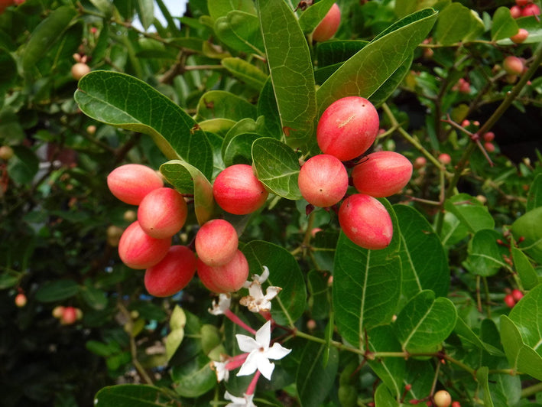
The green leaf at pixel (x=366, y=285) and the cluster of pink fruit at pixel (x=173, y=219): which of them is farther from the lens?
green leaf
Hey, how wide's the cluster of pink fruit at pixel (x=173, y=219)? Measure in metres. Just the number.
0.045
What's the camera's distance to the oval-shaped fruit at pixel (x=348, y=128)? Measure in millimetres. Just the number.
162
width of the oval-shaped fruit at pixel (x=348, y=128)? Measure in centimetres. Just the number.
1.7
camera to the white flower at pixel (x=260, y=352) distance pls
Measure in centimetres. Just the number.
19.7
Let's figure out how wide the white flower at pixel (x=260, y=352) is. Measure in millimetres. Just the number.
19
